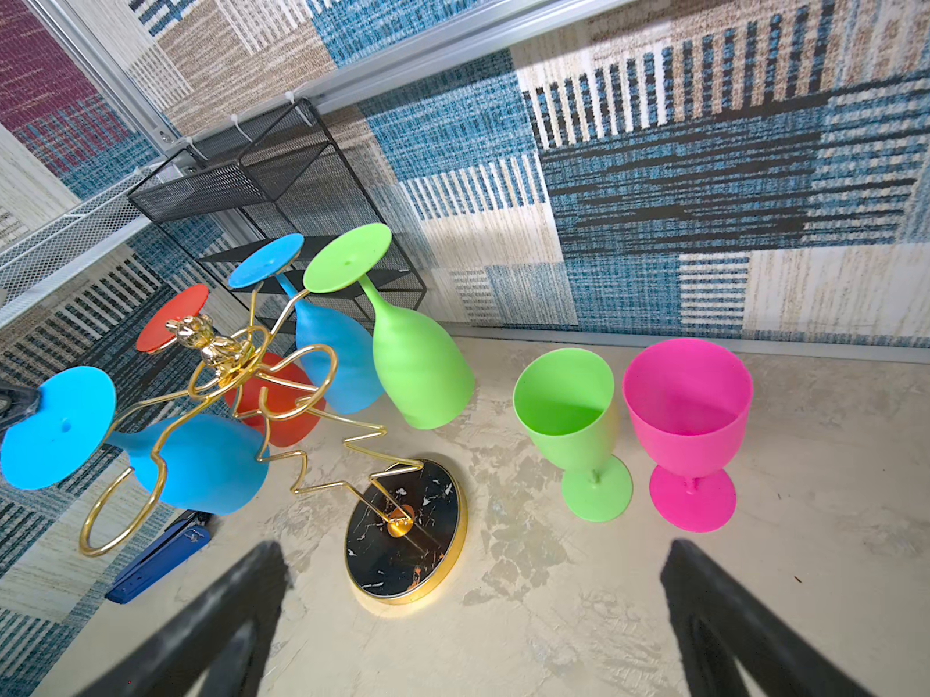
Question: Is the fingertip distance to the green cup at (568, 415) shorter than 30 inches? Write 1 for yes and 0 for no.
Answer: 1

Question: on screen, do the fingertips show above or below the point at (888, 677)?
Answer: above

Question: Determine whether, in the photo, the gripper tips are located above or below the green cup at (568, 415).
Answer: below

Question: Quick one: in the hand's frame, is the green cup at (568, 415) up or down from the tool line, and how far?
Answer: 5.5 inches down

